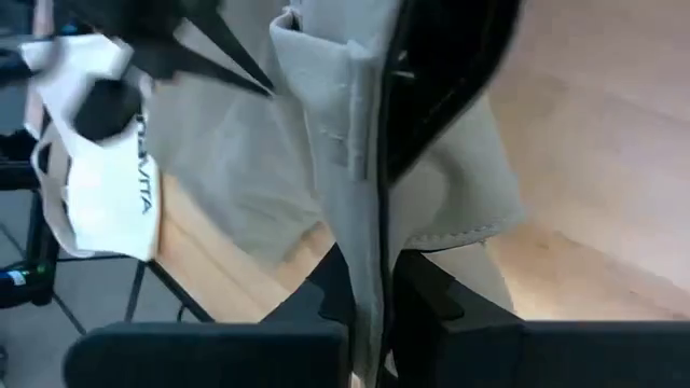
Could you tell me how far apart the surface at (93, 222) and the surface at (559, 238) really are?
595 millimeters.

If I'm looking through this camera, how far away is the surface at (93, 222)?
520 millimeters.

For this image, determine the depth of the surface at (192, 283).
459 millimeters.

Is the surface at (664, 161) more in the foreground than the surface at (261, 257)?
Yes.

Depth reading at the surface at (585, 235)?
234 millimeters.

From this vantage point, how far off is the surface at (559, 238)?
242 millimeters.

